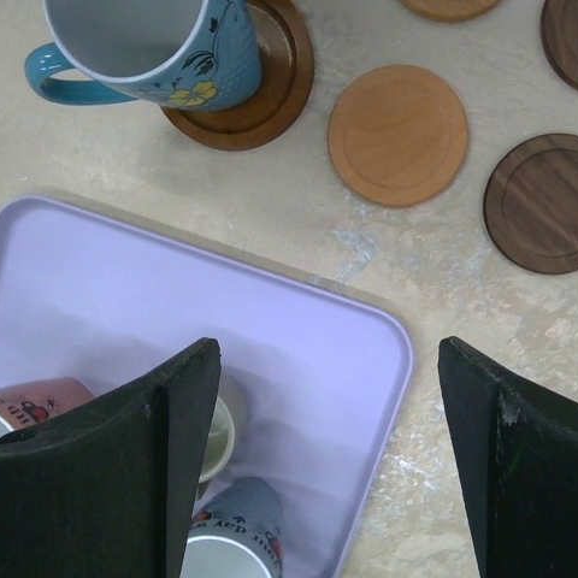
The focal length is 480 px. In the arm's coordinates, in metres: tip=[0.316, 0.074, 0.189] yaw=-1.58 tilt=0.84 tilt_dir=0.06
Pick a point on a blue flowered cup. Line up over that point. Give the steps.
Blue flowered cup: at (113, 42)
Going straight down, the gripper lands at: (350, 303)
Gap right in the image ≈ -0.113 m
Gap up in the image ≈ 0.137 m
Image right, in the arm's axes = (cos(yaw), sin(yaw)) = (cos(-1.58), sin(-1.58)) = (-0.009, -1.000)
Image up, in the arm's axes = (-sin(yaw), cos(yaw)) = (1.000, -0.009)
Move = gap right × image right + gap up × image up = -0.113 × (-0.009, -1.000) + 0.137 × (1.000, -0.009) = (0.138, 0.112) m
New position = tip + move = (0.316, 0.074) + (0.138, 0.112) = (0.454, 0.186) m
Distance to move = √(0.138² + 0.112²) = 0.178 m
Lined up before the move (within 0.02 m)? 0.178 ≥ 0.02, so no
